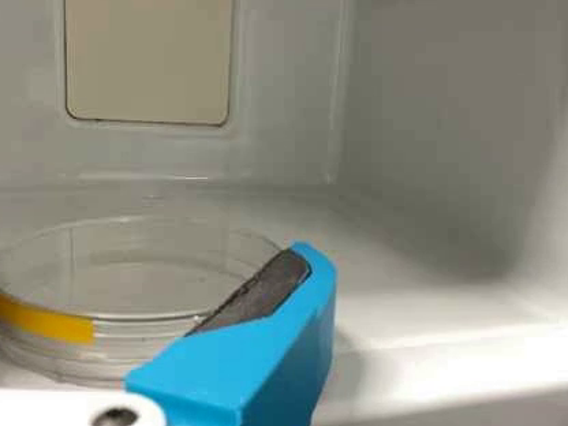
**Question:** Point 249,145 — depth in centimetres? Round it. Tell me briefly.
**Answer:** The camera depth at point 249,145 is 35 centimetres.

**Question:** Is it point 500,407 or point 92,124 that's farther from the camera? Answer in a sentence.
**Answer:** Given point 500,407 and point 92,124, the farther one from the lens is point 92,124.

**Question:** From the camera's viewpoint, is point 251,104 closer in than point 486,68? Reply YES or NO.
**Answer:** NO

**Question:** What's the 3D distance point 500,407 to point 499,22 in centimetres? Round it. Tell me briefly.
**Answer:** The Euclidean distance from point 500,407 to point 499,22 measures 15 centimetres.

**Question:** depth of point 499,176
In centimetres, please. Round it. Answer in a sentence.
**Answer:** As far as I can tell, point 499,176 is 24 centimetres from the camera.

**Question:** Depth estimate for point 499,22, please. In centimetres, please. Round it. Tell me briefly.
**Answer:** Point 499,22 sits 24 centimetres from the camera.

